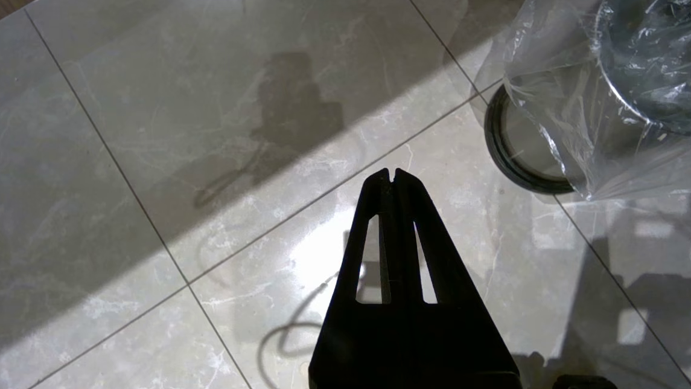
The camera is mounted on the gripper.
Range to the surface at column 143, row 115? 748 mm
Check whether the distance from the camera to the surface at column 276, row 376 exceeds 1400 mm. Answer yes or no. No
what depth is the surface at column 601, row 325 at 663 mm
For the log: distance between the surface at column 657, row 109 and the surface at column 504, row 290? 375 mm
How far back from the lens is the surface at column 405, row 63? 753 mm
